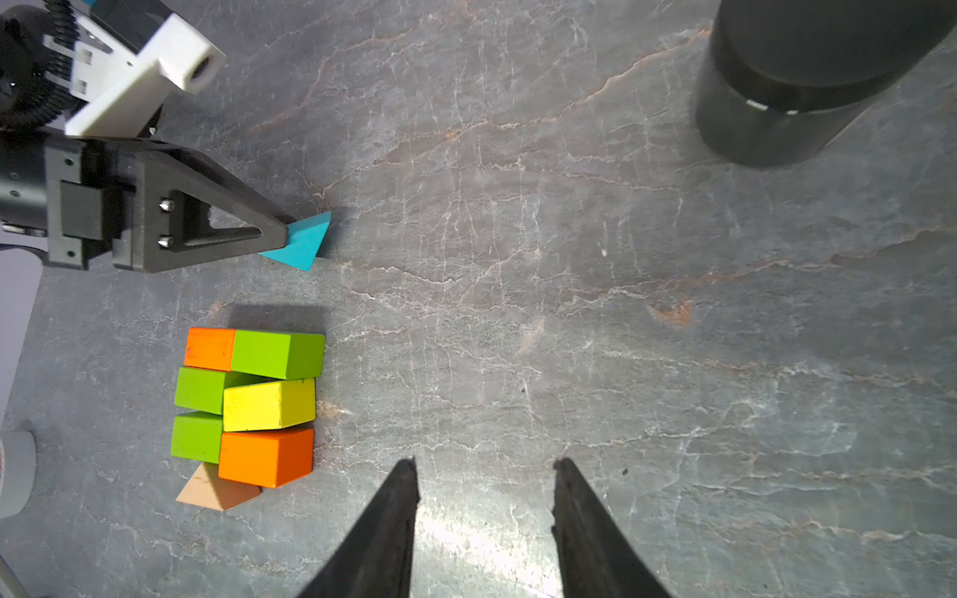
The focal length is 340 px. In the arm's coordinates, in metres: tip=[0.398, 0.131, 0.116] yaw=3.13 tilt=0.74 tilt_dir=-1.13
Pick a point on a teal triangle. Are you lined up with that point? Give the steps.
Teal triangle: pixel (303, 240)
Spot straight below the gripper: (550, 420)
Offset right in the image ≈ -0.161 m
Offset up in the image ≈ 0.107 m
Image right, in the arm's axes = (cos(yaw), sin(yaw)) = (cos(3.13), sin(3.13)) = (-1.000, 0.012)
Image up, in the arm's axes = (-sin(yaw), cos(yaw)) = (-0.012, -1.000)
Move = offset right * image right + offset up * image up = -0.161 * (-1.000, 0.012) + 0.107 * (-0.012, -1.000) = (0.160, -0.109) m
Target = tip + move = (0.398, 0.131) + (0.160, -0.109) = (0.558, 0.022) m
Length of the move = sqrt(0.160^2 + (-0.109)^2) = 0.194 m
Lined up (within 0.02 m)? 0.194 >= 0.02, so no
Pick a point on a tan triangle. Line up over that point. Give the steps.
Tan triangle: pixel (215, 492)
Spot straight below the gripper: (550, 420)
Offset right in the image ≈ -0.237 m
Offset up in the image ≈ -0.058 m
Image right, in the arm's axes = (cos(yaw), sin(yaw)) = (cos(3.13), sin(3.13)) = (-1.000, 0.012)
Image up, in the arm's axes = (-sin(yaw), cos(yaw)) = (-0.012, -1.000)
Move = offset right * image right + offset up * image up = -0.237 * (-1.000, 0.012) + (-0.058) * (-0.012, -1.000) = (0.238, 0.055) m
Target = tip + move = (0.398, 0.131) + (0.238, 0.055) = (0.636, 0.186) m
Length of the move = sqrt(0.238^2 + 0.055^2) = 0.244 m
Lined up before moving (within 0.02 m)? 0.244 >= 0.02, so no
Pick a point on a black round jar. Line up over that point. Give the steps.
Black round jar: pixel (808, 77)
Spot straight below the gripper: (550, 420)
Offset right in the image ≈ 0.107 m
Offset up in the image ≈ 0.124 m
Image right, in the arm's axes = (cos(yaw), sin(yaw)) = (cos(3.13), sin(3.13)) = (-1.000, 0.012)
Image up, in the arm's axes = (-sin(yaw), cos(yaw)) = (-0.012, -1.000)
Move = offset right * image right + offset up * image up = 0.107 * (-1.000, 0.012) + 0.124 * (-0.012, -1.000) = (-0.108, -0.123) m
Target = tip + move = (0.398, 0.131) + (-0.108, -0.123) = (0.290, 0.008) m
Length of the move = sqrt((-0.108)^2 + (-0.123)^2) = 0.164 m
Lined up before moving (within 0.02 m)? 0.164 >= 0.02, so no
